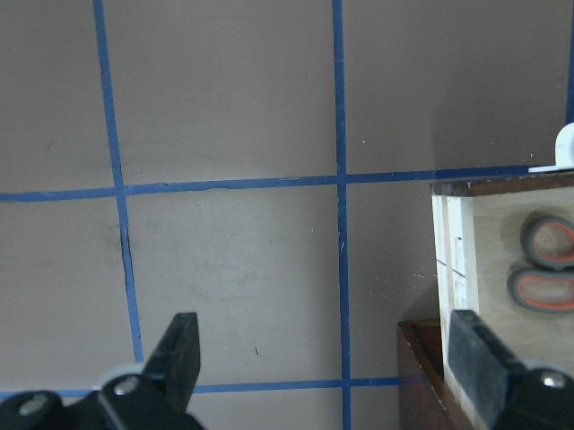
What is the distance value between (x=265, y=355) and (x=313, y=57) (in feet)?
1.085

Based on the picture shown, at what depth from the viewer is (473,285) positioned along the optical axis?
0.954 ft

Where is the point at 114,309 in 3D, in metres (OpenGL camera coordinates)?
(-0.203, -0.108, -0.474)

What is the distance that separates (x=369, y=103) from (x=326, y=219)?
12.9 cm

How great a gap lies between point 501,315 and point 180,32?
1.307ft

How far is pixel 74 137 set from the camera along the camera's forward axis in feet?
1.448

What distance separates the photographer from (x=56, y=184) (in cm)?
45.0

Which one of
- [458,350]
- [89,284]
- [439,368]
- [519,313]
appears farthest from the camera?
[89,284]

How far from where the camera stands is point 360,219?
1.491ft

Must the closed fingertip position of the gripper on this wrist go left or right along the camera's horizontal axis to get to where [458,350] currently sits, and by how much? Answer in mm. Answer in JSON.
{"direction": "right", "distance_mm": 41}

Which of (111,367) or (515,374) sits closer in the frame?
(515,374)

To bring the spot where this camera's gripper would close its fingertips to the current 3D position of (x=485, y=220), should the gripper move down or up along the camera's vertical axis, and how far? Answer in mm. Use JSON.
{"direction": "up", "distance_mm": 33}

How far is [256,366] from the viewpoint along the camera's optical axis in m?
0.484

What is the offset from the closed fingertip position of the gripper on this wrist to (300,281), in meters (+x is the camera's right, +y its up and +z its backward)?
(-0.004, -0.037, -0.307)

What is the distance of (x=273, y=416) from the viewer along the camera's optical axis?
19.48 inches

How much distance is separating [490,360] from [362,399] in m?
0.420

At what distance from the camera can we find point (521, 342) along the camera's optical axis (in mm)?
344

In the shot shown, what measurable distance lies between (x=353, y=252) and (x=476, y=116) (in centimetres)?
19.1

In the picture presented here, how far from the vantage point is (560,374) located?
0.097m

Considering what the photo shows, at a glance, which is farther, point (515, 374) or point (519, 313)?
point (519, 313)

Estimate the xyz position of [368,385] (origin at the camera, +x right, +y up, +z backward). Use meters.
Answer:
(0.086, -0.200, -0.488)

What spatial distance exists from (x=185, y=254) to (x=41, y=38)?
10.44 inches

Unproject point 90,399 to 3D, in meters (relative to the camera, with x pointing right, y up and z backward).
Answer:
(-0.048, -0.044, -0.099)

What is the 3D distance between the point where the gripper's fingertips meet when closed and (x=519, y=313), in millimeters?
255

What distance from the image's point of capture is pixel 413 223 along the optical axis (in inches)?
17.89

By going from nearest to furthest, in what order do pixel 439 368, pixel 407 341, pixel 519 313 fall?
pixel 519 313 → pixel 439 368 → pixel 407 341

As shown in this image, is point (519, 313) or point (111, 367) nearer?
point (519, 313)
